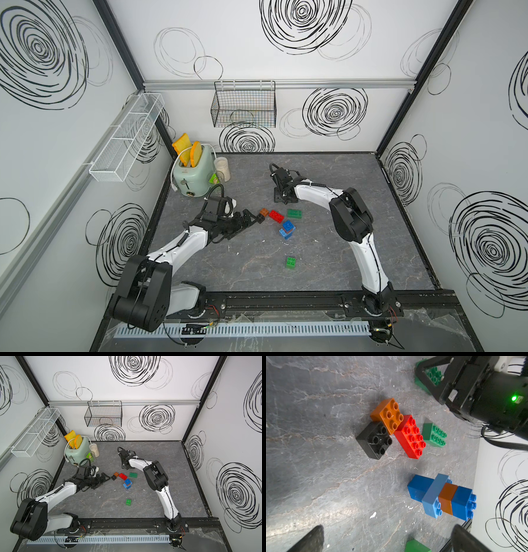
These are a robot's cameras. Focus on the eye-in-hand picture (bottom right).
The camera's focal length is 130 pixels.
* **finger-to-black brick at pixel [374, 440] gap:** 0.088 m
